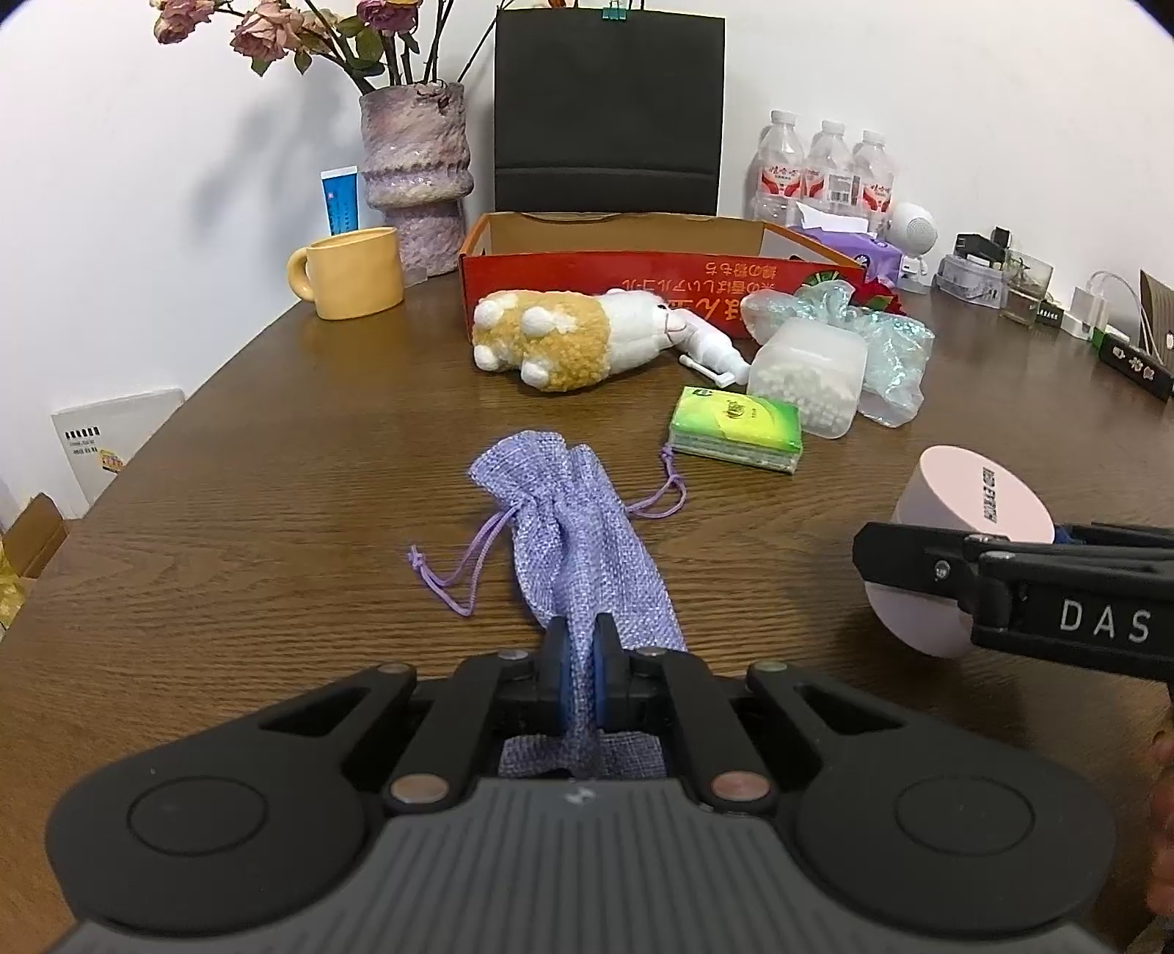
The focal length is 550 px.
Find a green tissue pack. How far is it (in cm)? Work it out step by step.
Position in the image: (736, 428)
Edge pixels: (671, 415), (801, 441)
Size in the image = √((801 - 671)² + (441 - 415)²) = 133 px
Physical size ≈ 6.7 cm
Distance = focal length × physical size / size in the image = 550 × 6.7 / 133 = 27.7 cm
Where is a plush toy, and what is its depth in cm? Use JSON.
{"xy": [580, 338], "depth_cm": 30.4}
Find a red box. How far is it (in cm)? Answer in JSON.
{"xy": [646, 276], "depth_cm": 38.2}
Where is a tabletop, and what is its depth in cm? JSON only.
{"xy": [257, 514], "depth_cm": 23.6}
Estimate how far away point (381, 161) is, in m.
0.500
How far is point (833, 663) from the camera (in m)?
0.172
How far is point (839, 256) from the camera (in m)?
0.423
